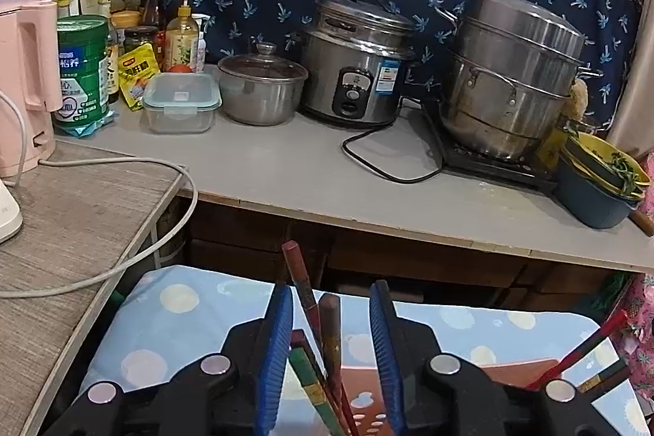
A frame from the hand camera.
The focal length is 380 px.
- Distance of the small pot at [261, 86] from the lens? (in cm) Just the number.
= 71.0
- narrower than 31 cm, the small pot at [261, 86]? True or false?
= true
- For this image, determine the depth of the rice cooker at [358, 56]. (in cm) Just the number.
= 72.8
